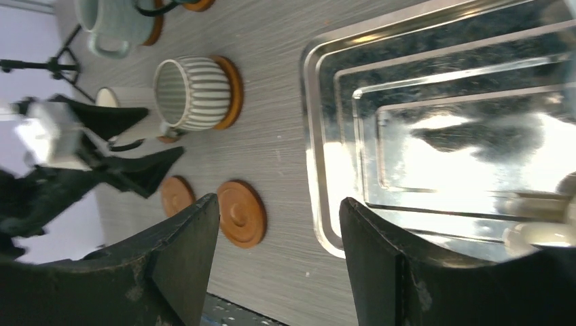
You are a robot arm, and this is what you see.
- farther item, the surface at <175, 288> vs the surface at <551, 116>: The surface at <551, 116>
- the surface at <26, 202>/the surface at <92, 244> closer to camera: The surface at <26, 202>
- sensor-to-surface at <420, 117> distance: 11.0 in
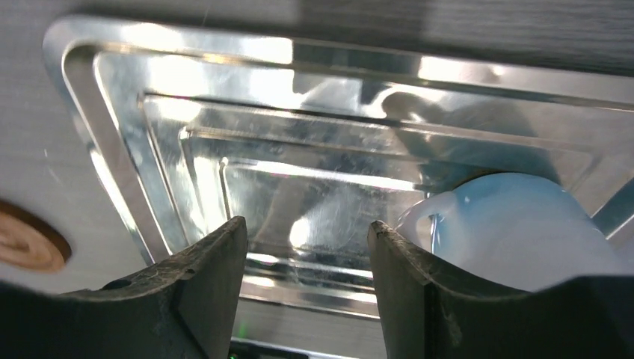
- farther item, the surface at <215, 45> vs the surface at <170, 271>: The surface at <215, 45>
- the surface at <560, 96>/the surface at <31, 235> closer to camera: The surface at <560, 96>
- sensor-to-surface at <90, 22> distance: 6.1 in
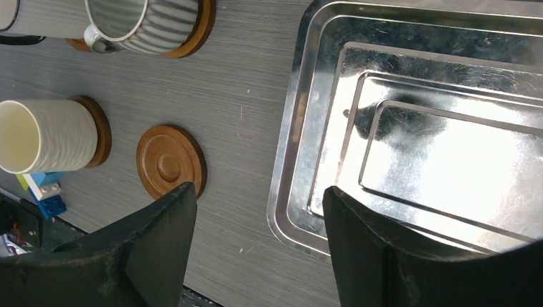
- farther item, the surface at <510, 78> vs the surface at <173, 271>: The surface at <510, 78>
- the surface at <24, 210>/the surface at <137, 70> closer to camera: The surface at <137, 70>
- sensor-to-surface at <14, 234> distance: 23.9 in
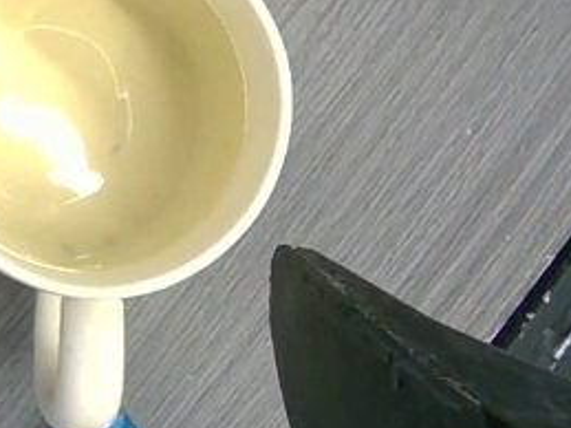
- farther item, the surface at <148, 228> vs the surface at <455, 420>: The surface at <148, 228>
- the surface at <76, 329>/the surface at <486, 104> closer to camera: The surface at <76, 329>
- sensor-to-surface at <168, 5> distance: 10.3 in
